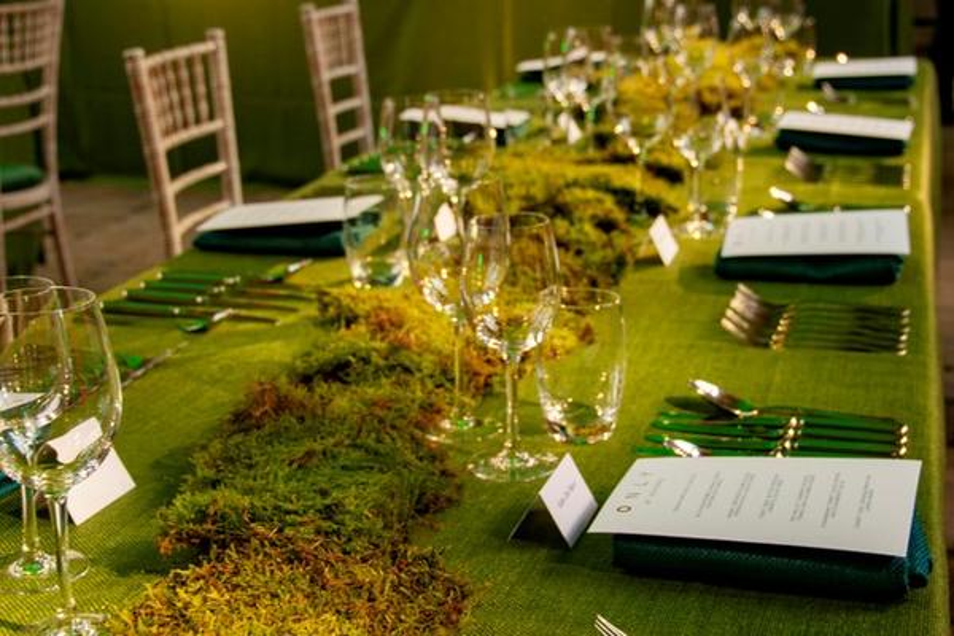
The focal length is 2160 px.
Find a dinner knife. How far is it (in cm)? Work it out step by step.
Pixel: (792, 445)
Endpoints: (646, 439), (907, 449)
Apparent size = √((907 - 646)² + (449 - 439)²) = 261 px
Actual size ≈ 20.3 cm
Distance = focal length · actual size / apparent size = 2160 · 20.3 / 261 = 168.0 cm
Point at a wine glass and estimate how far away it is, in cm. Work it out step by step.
Pixel: (509, 317)
Endpoints: (512, 215), (512, 479)
Apparent size = 479 - 215 = 264 px
Actual size ≈ 20.0 cm
Distance = focal length · actual size / apparent size = 2160 · 20.0 / 264 = 163.6 cm
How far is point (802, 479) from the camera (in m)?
1.537
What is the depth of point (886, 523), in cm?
145.1
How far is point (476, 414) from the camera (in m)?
1.804
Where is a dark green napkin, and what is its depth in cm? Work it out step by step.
Pixel: (781, 566)
Endpoints: (612, 557), (927, 573)
Apparent size = √((927 - 612)² + (573 - 557)²) = 315 px
Actual size ≈ 21.2 cm
Distance = focal length · actual size / apparent size = 2160 · 21.2 / 315 = 145.4 cm
